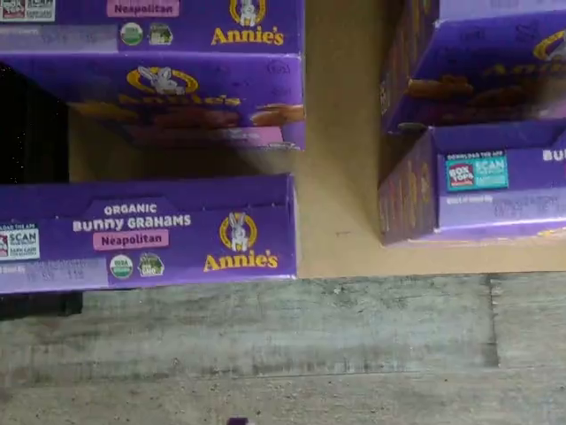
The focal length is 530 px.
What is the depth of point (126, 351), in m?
0.494
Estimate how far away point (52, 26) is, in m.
0.233
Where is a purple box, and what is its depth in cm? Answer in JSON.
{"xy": [172, 73], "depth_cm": 25.1}
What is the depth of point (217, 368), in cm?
48.7
